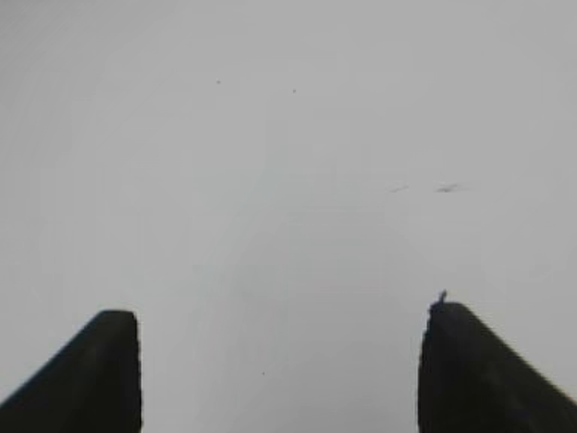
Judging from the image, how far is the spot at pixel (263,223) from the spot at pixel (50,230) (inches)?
4.1in.
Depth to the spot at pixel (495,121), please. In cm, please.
41.6cm.
